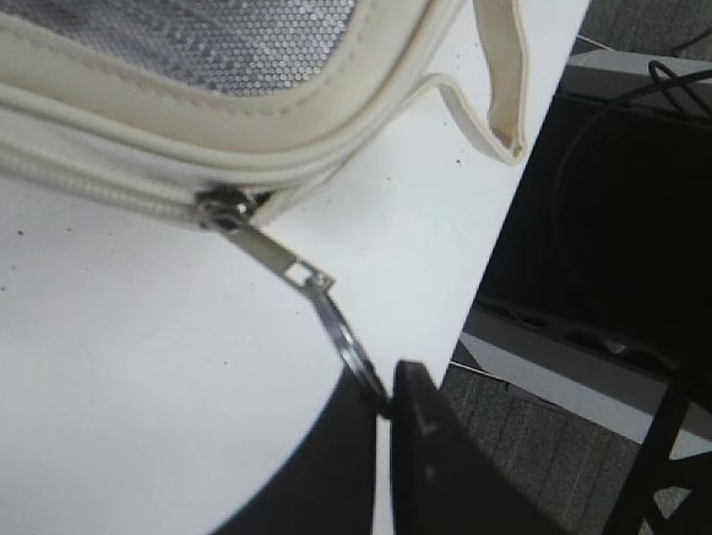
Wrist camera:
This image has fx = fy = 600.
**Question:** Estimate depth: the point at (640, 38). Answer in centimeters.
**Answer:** ~105.9 cm.

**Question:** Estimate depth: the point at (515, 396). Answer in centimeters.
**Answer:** ~116.1 cm.

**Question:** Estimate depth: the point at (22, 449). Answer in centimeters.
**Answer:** ~27.0 cm.

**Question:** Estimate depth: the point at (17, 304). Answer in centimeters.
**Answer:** ~25.9 cm.

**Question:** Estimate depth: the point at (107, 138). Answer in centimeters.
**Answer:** ~11.6 cm.

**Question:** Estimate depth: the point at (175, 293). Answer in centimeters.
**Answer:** ~26.6 cm.

